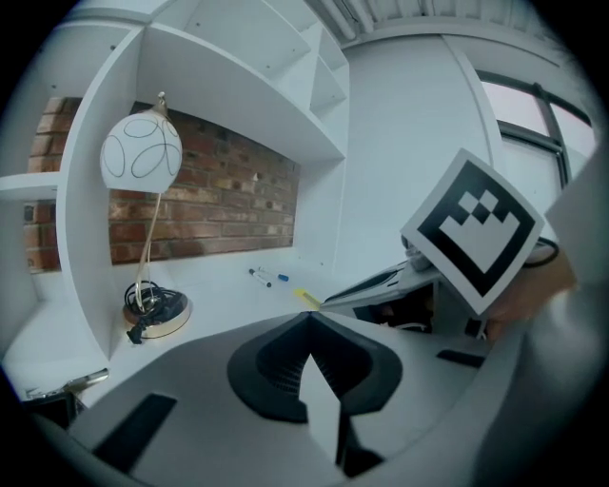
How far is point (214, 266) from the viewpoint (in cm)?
41.7

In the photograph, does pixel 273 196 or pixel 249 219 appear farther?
pixel 273 196

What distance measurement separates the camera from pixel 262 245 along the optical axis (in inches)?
25.95

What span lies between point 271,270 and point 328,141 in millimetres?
537

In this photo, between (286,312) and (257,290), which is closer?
(286,312)

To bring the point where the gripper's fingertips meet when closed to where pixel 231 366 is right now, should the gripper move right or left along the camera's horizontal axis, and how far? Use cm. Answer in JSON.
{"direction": "left", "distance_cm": 3.6}

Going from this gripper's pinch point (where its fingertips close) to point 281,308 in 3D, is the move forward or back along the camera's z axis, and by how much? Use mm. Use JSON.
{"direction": "forward", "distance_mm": 220}

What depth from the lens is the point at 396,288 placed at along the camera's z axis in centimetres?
8.4

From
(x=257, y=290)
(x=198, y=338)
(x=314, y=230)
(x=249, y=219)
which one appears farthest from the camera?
(x=314, y=230)

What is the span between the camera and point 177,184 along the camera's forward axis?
340mm

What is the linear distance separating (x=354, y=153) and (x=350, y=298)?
60.9cm

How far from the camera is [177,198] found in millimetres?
349

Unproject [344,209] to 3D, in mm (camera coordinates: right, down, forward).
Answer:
(160, -129, 578)

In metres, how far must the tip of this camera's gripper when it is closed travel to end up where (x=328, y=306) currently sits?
0.032

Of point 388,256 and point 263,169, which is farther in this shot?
point 263,169

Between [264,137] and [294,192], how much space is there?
36.0 cm

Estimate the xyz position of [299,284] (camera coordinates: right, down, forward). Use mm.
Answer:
(-24, 151, 478)

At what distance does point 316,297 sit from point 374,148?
594 millimetres

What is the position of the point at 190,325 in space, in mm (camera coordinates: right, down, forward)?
(-224, 165, 210)

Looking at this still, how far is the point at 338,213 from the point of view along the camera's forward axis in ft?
1.934

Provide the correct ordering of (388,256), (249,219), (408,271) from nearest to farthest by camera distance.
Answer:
(408,271) → (388,256) → (249,219)

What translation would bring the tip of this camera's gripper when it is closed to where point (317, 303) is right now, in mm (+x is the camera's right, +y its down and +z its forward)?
(5, 24, 58)

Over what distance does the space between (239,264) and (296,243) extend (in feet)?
1.026

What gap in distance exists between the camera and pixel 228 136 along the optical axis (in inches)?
16.85

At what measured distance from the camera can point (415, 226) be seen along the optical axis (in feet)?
0.211

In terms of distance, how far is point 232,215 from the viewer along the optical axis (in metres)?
0.519

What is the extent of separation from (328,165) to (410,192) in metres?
0.355
